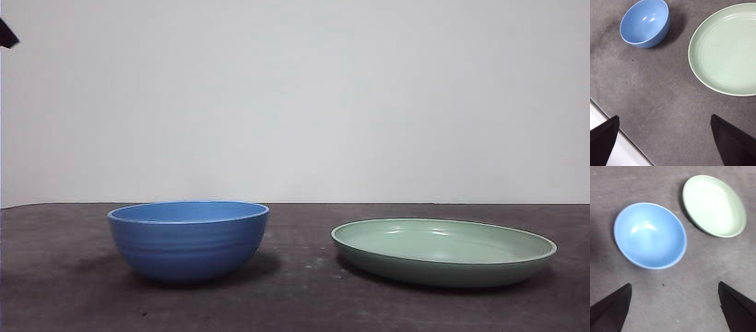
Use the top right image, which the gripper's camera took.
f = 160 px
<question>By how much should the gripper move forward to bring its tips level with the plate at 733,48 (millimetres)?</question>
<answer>229</answer>
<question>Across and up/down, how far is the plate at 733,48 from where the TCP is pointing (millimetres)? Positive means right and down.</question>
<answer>[143, -19]</answer>
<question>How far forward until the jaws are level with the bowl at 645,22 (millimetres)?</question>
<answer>377</answer>
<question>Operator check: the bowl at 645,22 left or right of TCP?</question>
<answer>left</answer>
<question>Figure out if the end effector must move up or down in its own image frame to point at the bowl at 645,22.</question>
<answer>up</answer>
